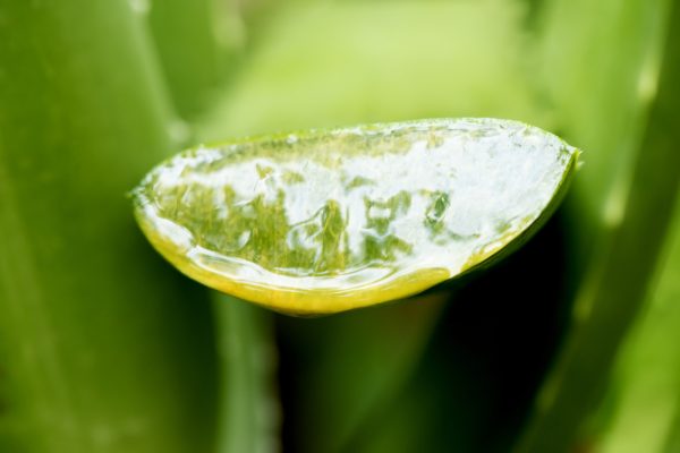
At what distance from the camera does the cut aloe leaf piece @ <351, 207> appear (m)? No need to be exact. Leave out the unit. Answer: 0.16
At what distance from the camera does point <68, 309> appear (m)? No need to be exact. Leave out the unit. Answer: 0.19
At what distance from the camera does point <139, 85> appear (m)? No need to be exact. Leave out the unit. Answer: 0.19
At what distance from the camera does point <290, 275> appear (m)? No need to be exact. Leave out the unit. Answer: 0.16
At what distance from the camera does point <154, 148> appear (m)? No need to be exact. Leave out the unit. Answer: 0.20
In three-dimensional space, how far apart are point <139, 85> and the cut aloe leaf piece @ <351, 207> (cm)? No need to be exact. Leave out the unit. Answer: 5
